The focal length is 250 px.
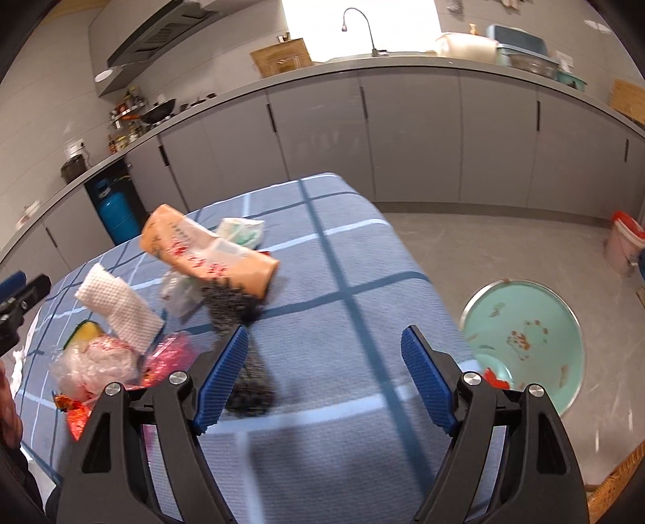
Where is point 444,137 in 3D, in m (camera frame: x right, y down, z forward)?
(0.525, -0.556, 0.887)

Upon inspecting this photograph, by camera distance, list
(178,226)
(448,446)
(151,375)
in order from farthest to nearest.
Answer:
1. (178,226)
2. (151,375)
3. (448,446)

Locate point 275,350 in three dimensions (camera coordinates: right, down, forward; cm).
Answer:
(-3.9, 7.0, 19.3)

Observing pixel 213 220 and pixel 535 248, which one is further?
pixel 535 248

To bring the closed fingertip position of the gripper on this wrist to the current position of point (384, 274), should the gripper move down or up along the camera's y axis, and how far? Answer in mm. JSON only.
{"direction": "up", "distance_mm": 27}

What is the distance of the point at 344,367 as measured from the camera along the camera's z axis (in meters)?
0.170

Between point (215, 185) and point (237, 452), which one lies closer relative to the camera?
point (237, 452)

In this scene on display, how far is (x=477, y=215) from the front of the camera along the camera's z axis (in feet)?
3.573

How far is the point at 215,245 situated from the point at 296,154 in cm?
101.6

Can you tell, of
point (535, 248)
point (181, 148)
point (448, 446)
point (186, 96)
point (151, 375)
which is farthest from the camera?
point (186, 96)

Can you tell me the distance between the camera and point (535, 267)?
0.768 meters

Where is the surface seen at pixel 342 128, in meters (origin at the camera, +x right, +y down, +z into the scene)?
(0.083, -0.607, 0.986)

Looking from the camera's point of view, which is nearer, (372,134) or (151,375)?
(151,375)

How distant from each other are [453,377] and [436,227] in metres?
1.143

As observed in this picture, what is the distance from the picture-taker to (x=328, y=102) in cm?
91.4

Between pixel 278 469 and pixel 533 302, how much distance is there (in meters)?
0.402

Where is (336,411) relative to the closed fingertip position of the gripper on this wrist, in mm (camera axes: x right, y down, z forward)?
(8, 60, 14)

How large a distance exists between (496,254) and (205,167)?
1581mm

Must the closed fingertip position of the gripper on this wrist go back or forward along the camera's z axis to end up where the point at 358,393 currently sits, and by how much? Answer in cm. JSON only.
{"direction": "forward", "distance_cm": 2.2}

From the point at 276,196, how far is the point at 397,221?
2.886 ft

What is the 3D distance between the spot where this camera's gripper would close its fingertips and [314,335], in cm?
7.2

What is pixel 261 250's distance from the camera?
1.006 ft

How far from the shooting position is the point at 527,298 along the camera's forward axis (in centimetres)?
28.8

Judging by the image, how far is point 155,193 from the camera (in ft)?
4.866

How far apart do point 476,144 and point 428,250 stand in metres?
0.546

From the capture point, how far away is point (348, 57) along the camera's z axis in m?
1.131

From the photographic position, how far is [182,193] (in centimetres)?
144.0
